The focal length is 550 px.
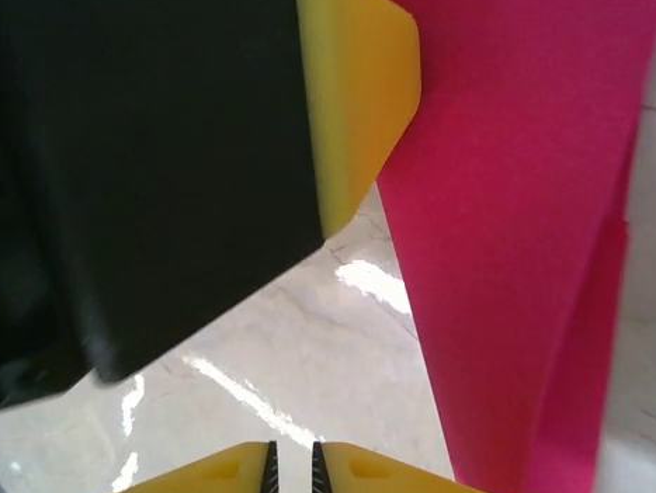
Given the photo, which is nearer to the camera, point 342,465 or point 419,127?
point 342,465

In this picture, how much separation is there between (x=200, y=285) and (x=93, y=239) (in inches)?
0.57

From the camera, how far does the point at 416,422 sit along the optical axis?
4.75 inches

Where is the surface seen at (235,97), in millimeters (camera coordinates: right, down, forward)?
(-11, -17, 62)

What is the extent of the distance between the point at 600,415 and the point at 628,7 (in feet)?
0.215

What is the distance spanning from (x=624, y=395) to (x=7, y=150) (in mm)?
100

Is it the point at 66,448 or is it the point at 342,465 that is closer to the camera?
the point at 342,465

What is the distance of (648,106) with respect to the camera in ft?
0.275

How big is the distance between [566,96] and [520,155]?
0.037ft

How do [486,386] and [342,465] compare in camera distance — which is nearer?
[342,465]

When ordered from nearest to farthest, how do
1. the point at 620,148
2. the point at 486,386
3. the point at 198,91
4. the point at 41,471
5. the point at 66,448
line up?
the point at 198,91, the point at 620,148, the point at 486,386, the point at 66,448, the point at 41,471

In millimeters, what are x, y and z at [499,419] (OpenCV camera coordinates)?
(33, 34, 109)

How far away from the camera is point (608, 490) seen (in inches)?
4.00

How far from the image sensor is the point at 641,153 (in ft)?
0.282

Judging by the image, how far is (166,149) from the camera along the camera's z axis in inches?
2.38

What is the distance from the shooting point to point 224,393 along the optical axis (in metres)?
0.154

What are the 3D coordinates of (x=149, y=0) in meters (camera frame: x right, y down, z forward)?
(-0.018, -0.025, 0.055)

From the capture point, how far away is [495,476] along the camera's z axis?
0.369 ft

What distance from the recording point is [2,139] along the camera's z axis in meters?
0.059

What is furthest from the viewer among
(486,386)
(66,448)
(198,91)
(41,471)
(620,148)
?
(41,471)

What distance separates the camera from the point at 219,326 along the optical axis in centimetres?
14.7

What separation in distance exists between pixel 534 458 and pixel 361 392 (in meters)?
0.038

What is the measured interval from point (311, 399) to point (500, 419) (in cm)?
4.7
